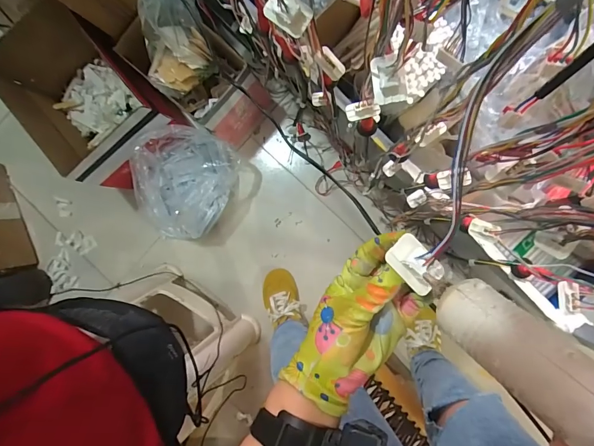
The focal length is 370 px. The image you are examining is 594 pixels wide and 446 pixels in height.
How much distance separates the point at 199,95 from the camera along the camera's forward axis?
0.986 meters

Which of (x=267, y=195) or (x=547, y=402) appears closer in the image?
(x=547, y=402)

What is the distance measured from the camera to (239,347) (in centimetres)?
95.6

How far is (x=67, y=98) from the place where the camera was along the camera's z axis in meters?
1.133

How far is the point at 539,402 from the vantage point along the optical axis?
0.570 feet

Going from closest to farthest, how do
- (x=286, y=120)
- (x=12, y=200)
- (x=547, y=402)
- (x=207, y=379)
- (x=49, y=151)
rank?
(x=547, y=402)
(x=207, y=379)
(x=49, y=151)
(x=286, y=120)
(x=12, y=200)

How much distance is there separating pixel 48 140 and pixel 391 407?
102.2 cm

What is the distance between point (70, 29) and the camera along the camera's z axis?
119.5 cm

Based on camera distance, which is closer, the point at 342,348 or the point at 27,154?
the point at 342,348

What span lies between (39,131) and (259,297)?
70.0cm

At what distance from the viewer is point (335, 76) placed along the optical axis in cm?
46.9

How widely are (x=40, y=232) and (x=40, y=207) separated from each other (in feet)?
0.270

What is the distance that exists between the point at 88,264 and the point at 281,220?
61.6cm

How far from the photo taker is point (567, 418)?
16.3 cm

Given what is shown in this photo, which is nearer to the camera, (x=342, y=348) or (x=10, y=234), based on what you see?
(x=342, y=348)

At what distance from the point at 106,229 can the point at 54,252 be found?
217 mm

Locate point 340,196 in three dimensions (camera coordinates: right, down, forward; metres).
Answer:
(0.124, -0.075, 1.046)

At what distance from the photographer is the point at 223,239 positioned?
1.079 meters

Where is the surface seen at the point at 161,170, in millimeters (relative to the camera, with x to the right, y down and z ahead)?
(-354, -138, 994)

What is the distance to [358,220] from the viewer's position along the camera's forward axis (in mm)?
1042

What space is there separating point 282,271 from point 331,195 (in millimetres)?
254

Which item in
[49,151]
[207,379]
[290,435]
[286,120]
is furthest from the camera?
[286,120]

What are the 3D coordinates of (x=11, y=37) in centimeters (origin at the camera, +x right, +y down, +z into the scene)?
(-76.5, -49.8, 103.8)
